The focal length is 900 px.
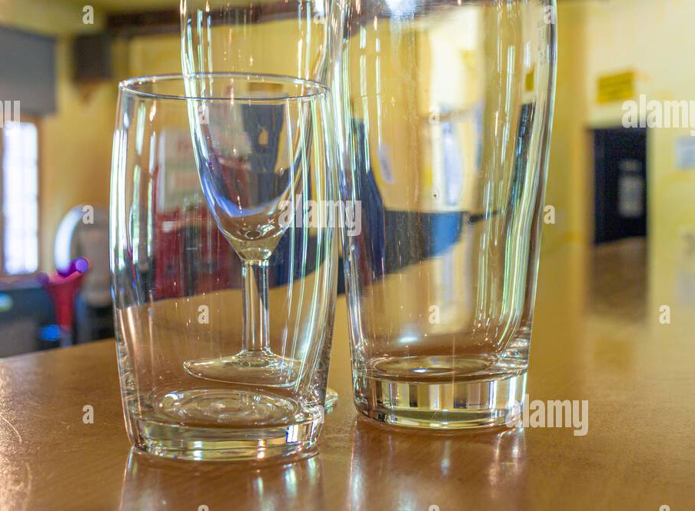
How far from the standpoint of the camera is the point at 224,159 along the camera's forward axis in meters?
0.30

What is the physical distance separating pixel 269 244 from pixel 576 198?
19.9 ft

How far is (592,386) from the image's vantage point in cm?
45

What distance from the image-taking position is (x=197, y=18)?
43 cm

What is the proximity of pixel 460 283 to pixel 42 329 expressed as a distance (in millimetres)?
4956

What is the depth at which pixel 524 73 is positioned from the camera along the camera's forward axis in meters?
0.33

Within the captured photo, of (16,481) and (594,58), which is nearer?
(16,481)

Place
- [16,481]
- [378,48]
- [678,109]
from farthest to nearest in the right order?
[678,109] > [378,48] > [16,481]

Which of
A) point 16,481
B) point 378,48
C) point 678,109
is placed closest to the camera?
point 16,481

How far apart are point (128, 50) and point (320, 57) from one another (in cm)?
657

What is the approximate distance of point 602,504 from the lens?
257 mm

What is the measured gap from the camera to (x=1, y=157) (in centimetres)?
572

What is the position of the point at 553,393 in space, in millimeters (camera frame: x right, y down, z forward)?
(95, 64, 417)

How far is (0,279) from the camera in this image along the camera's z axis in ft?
18.5

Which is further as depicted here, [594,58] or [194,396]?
[594,58]

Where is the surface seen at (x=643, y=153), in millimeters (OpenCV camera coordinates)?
(1943, -671, 5966)

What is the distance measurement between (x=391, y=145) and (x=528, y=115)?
5 cm

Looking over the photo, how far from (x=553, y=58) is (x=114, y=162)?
0.17 m

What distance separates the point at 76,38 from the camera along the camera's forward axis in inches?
245

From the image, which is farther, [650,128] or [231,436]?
[650,128]

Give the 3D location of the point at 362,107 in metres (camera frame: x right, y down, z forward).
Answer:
(0.01, -0.05, 0.33)

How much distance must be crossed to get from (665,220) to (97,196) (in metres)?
3.88

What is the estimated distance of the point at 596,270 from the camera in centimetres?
143
